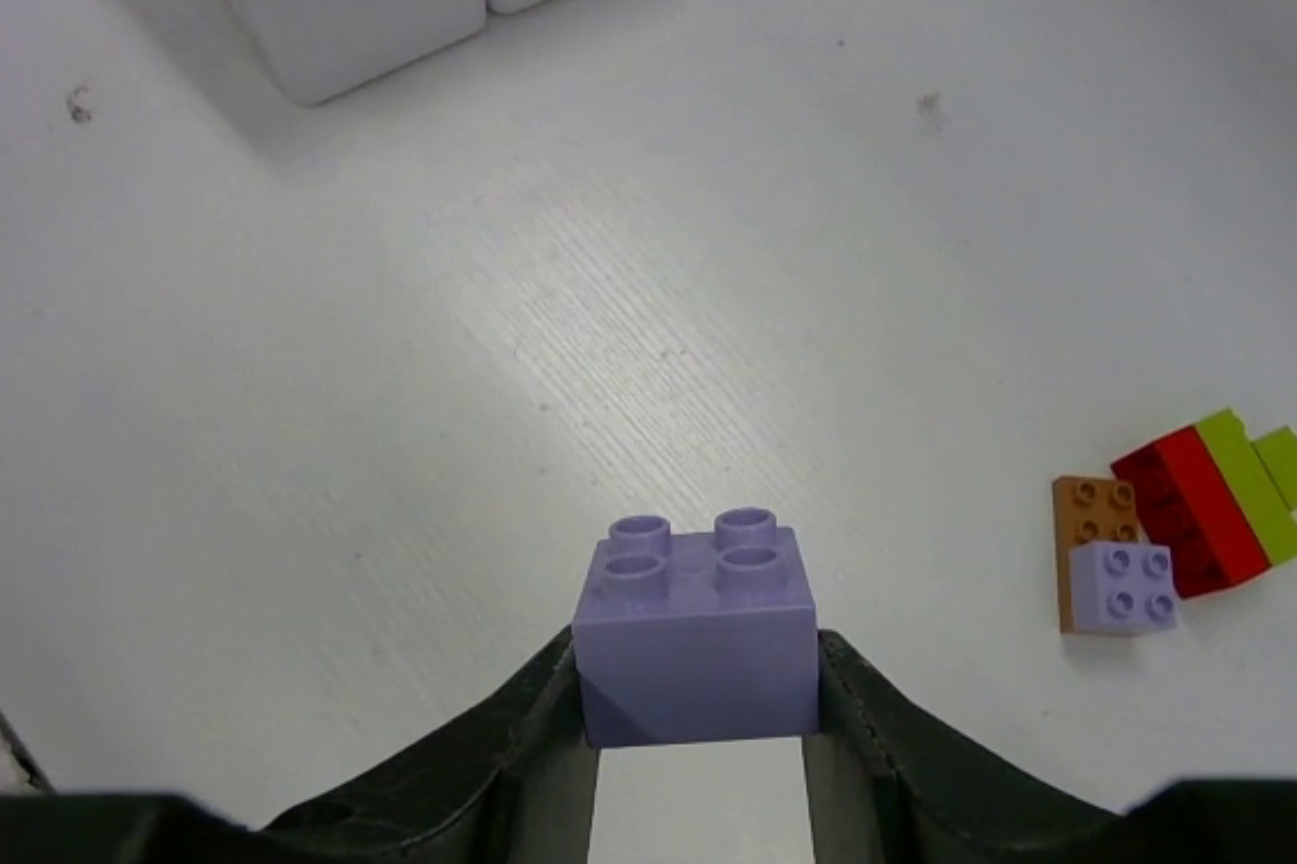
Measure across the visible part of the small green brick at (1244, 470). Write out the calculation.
Physical size ≈ 6.2 cm
Edges: (1214, 415), (1293, 558)
Apparent size = √((1293 - 1214)² + (558 - 415)²) = 163 px
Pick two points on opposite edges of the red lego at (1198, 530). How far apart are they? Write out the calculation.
Physical size ≈ 6.2 cm
Edges: (1152, 442), (1228, 587)
Apparent size = √((1228 - 1152)² + (587 - 442)²) = 164 px
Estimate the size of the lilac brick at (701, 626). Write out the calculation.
Physical size ≈ 3.1 cm
Edges: (573, 635), (815, 619)
Apparent size = √((815 - 573)² + (635 - 619)²) = 243 px
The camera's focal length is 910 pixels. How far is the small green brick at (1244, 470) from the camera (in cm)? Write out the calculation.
Depth = focal length × physical size / apparent size = 910 × 6.2 / 163 = 34.6 cm
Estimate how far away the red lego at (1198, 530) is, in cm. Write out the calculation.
Depth = focal length × physical size / apparent size = 910 × 6.2 / 164 = 34.4 cm
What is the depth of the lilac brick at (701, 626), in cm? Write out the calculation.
Depth = focal length × physical size / apparent size = 910 × 3.1 / 243 = 11.6 cm
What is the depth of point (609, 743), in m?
0.122
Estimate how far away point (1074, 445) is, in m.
0.379
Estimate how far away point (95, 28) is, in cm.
36.3
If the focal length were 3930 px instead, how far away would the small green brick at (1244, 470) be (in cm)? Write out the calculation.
Depth = focal length × physical size / apparent size = 3930 × 6.2 / 163 = 149.5 cm
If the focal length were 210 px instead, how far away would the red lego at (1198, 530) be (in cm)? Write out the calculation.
Depth = focal length × physical size / apparent size = 210 × 6.2 / 164 = 7.9 cm
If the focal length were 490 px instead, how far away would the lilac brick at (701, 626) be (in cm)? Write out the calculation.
Depth = focal length × physical size / apparent size = 490 × 3.1 / 243 = 6.3 cm
